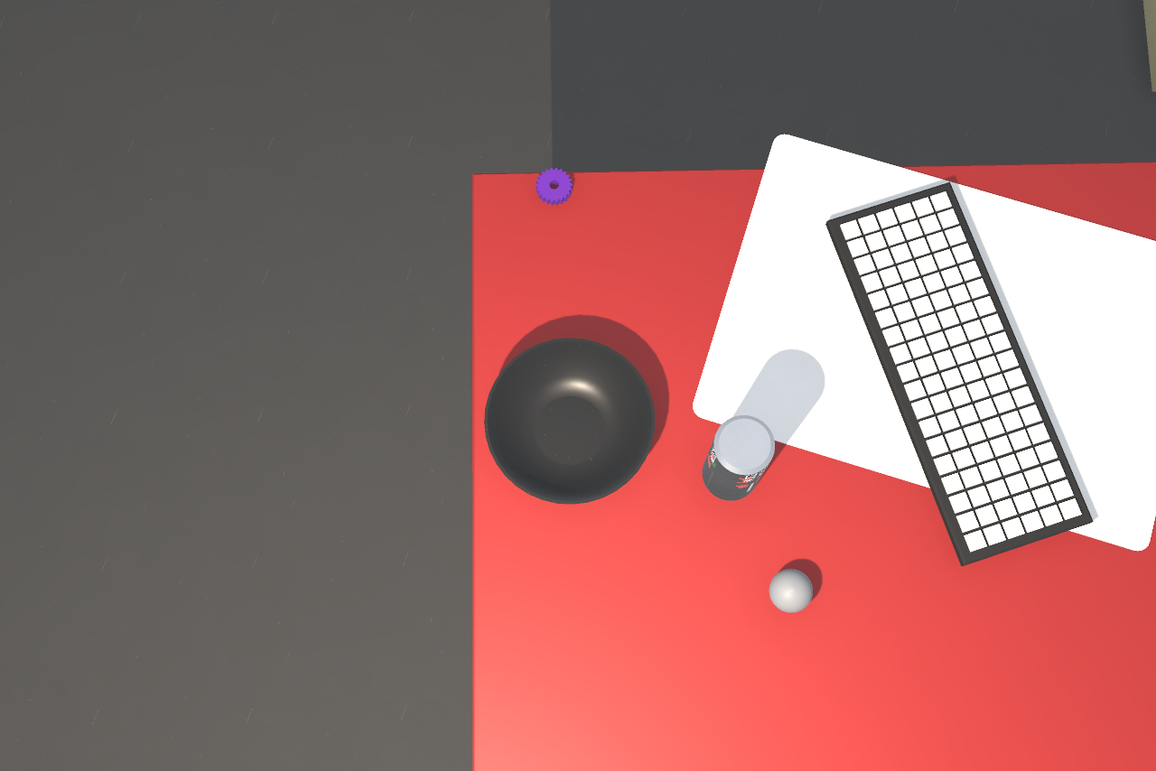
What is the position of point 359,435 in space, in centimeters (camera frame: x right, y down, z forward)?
(-29.9, 6.9, 203.8)

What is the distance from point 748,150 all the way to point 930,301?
0.76 meters

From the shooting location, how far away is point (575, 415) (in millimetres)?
1422

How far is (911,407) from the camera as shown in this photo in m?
1.41

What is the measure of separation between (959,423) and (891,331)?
0.11m

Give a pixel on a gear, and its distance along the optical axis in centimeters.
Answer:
[555,180], 147.6 centimeters

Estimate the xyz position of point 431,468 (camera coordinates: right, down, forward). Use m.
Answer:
(-0.200, 0.113, 2.026)

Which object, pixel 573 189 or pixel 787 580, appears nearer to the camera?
pixel 787 580

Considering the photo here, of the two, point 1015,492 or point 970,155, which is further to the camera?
point 970,155

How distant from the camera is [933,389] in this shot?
1.41 m

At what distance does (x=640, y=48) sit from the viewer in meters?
2.19

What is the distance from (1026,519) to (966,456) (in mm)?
79

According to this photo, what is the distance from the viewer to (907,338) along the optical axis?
1426mm

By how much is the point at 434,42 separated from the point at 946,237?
1.00 meters

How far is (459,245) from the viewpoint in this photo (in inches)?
82.98

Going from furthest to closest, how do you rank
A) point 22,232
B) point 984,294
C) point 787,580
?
point 22,232, point 984,294, point 787,580

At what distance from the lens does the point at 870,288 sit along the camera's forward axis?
56.66 inches

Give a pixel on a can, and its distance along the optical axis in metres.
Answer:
[738, 457], 1.279 metres

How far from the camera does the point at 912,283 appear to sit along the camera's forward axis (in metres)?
1.44
